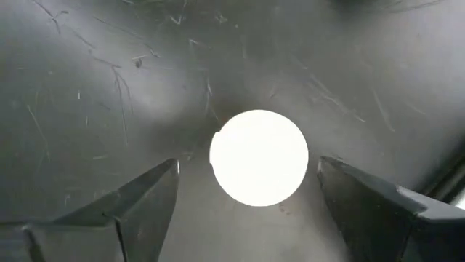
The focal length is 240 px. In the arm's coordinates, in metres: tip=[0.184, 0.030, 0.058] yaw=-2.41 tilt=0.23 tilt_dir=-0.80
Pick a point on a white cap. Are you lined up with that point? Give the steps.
White cap: pixel (259, 158)
Where the gripper would land: (252, 167)
Error right in the image ≈ 0.003 m
Error up in the image ≈ 0.004 m
Image right, in the arm's axes = (cos(yaw), sin(yaw)) = (cos(-2.41), sin(-2.41)) = (-0.744, -0.668)
Image up, in the arm's axes = (-sin(yaw), cos(yaw)) = (0.668, -0.744)
Move = error right × image right + error up × image up = 0.003 × (-0.744, -0.668) + 0.004 × (0.668, -0.744) = (0.000, -0.005) m
New position = tip + move = (0.184, 0.030) + (0.000, -0.005) = (0.184, 0.025) m
Length of the move = √(0.000² + (-0.005)²) = 0.005 m
Lined up (within 0.02 m)? 0.005 < 0.02, so yes
